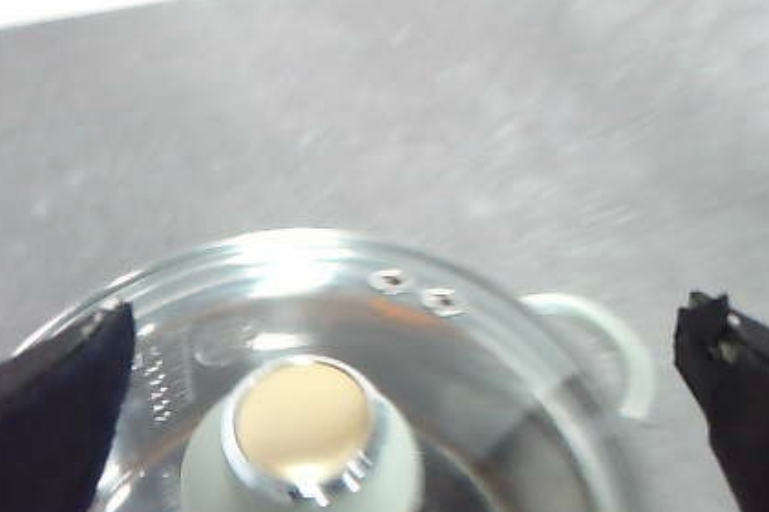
- How far above or below the gripper's pointing line does the lid at (452,430) sit in the in-hand camera? (in inches)
- Down: 6.6 in.
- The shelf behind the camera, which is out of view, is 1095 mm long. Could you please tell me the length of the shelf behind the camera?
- The shelf behind the camera is 1095 mm long.
- How much more forward travel do the fingers need to be level with the lid at (452,430)? (in inches)
- About 7.2 in.
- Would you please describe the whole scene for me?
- A round, shiny glass lid with a pale green and golden knob is seen from above, with a pale curved handle beside it. It is on a grey surface, and dark gripper fingers reach in from the left and right edges. The picture is slightly blurry.
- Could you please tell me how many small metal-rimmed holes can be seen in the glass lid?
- There are two small metal-rimmed holes in the glass lid.
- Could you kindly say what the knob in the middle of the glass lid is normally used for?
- Lifting the lid.
